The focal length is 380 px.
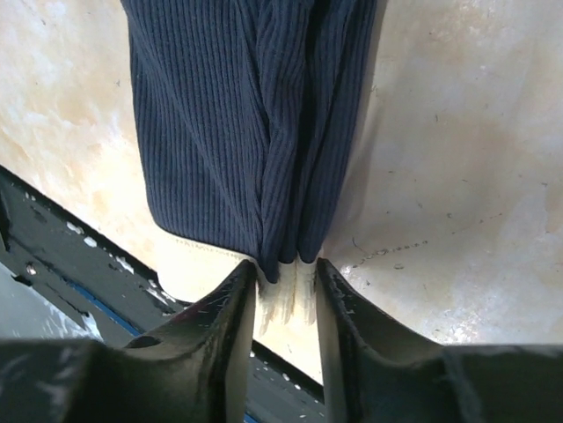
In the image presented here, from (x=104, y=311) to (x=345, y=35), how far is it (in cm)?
26.4

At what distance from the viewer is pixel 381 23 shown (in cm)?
10.3

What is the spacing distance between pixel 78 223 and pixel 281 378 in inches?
6.51

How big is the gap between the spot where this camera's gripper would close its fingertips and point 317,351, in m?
0.06

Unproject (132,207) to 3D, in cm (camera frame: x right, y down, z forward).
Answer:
(-8.1, -0.2, 21.1)

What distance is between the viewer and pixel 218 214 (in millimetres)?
146

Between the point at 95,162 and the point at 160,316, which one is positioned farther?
the point at 160,316

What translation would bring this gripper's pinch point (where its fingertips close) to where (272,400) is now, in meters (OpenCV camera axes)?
(-0.008, 0.091, 0.076)

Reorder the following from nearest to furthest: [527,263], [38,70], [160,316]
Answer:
1. [527,263]
2. [38,70]
3. [160,316]

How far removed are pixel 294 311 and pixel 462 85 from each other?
116 mm

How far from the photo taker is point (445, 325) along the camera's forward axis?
0.14 meters

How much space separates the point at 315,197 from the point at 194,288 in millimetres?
80

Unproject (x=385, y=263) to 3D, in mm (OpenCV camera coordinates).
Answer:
(38, 19, 138)

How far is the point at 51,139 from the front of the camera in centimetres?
22.3

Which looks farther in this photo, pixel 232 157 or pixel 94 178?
pixel 94 178

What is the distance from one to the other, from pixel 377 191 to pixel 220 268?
0.241ft

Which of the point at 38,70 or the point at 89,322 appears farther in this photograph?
the point at 89,322

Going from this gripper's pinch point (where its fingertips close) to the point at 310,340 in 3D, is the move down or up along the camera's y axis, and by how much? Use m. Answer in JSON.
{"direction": "down", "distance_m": 0.041}

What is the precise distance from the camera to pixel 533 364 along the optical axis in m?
0.03

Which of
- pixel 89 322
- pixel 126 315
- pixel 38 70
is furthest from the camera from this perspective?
pixel 89 322

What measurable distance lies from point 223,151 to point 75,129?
11.8cm

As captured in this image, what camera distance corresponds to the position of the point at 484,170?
10.5 centimetres

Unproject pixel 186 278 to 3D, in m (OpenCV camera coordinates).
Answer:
(-0.044, 0.031, 0.177)

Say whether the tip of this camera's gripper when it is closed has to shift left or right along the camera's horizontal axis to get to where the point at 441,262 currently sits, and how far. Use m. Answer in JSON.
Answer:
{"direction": "right", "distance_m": 0.052}

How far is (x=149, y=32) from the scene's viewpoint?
0.12 metres

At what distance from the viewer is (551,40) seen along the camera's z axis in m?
0.09

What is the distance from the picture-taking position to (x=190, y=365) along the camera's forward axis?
5.0 centimetres
